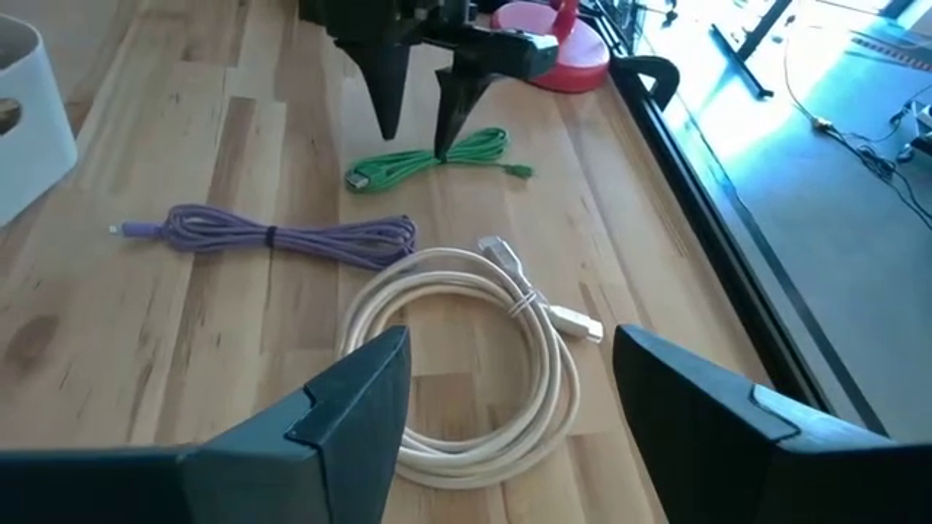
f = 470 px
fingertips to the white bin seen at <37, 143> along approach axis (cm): 18
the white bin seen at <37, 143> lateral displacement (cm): left 27
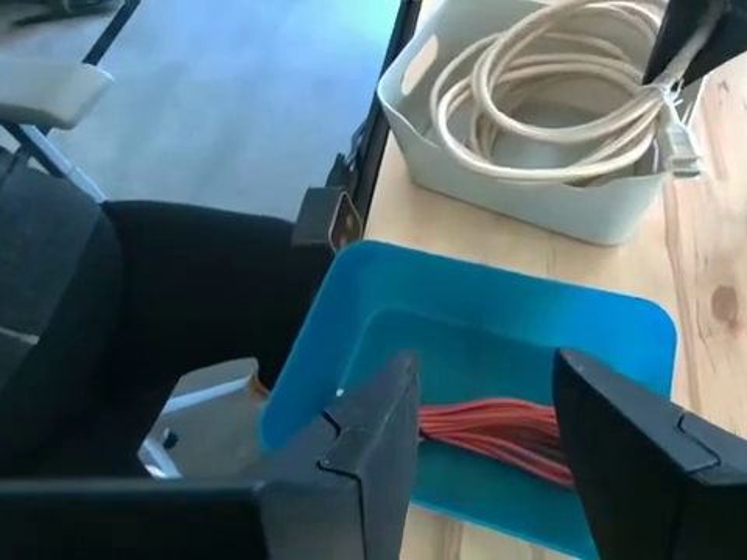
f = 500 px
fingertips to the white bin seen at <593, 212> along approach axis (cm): 22
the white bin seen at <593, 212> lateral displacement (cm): right 8
